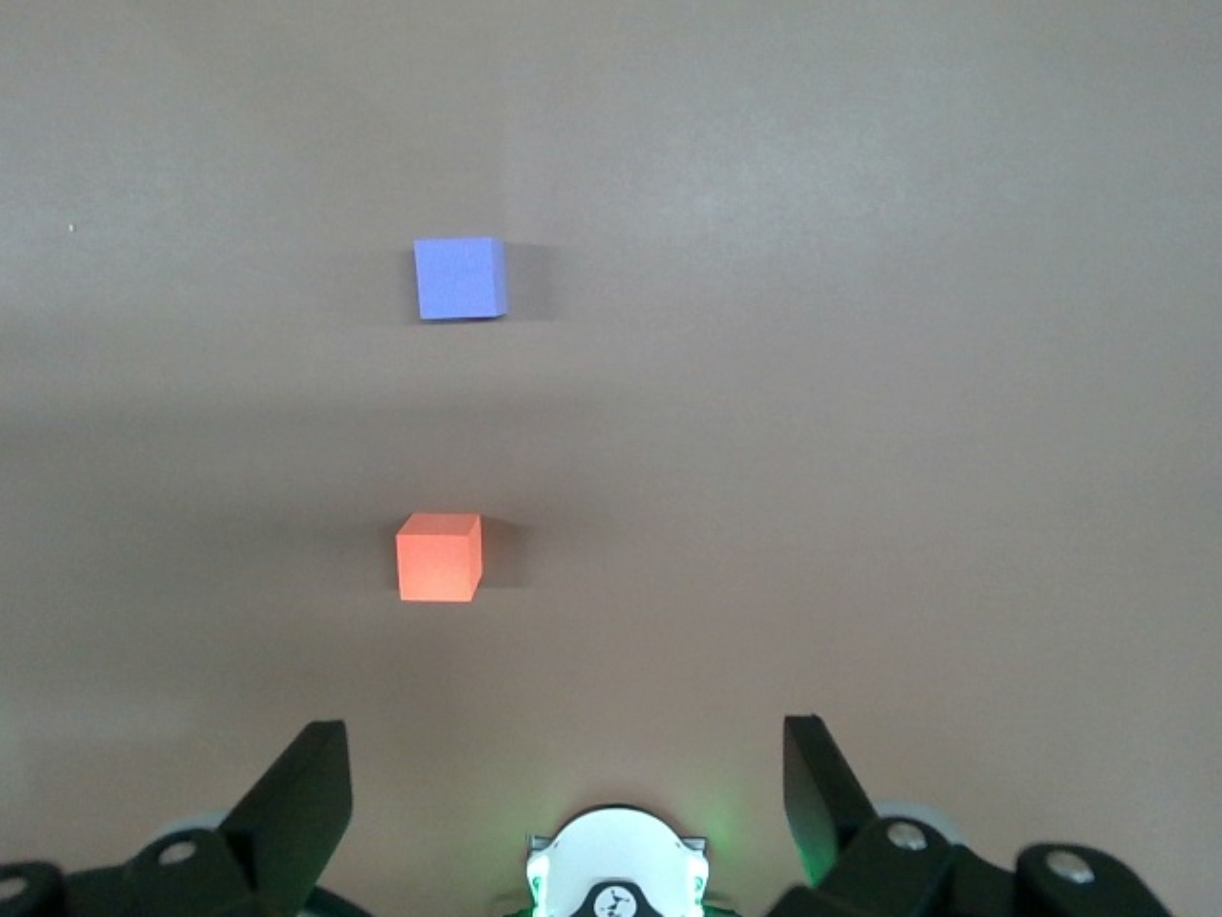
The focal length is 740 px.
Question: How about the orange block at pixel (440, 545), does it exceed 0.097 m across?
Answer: no

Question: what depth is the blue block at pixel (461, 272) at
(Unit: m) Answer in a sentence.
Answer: The blue block at pixel (461, 272) appears at a camera distance of 0.571 m.

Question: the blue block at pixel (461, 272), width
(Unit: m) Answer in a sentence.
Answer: Width-wise, the blue block at pixel (461, 272) comes in at 0.066 m.

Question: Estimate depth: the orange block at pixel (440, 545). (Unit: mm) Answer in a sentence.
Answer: The orange block at pixel (440, 545) sits 629 mm from the camera.

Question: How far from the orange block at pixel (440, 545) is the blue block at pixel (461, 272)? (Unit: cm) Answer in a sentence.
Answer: Between the blue block at pixel (461, 272) and the orange block at pixel (440, 545), the distance is 22.7 cm.

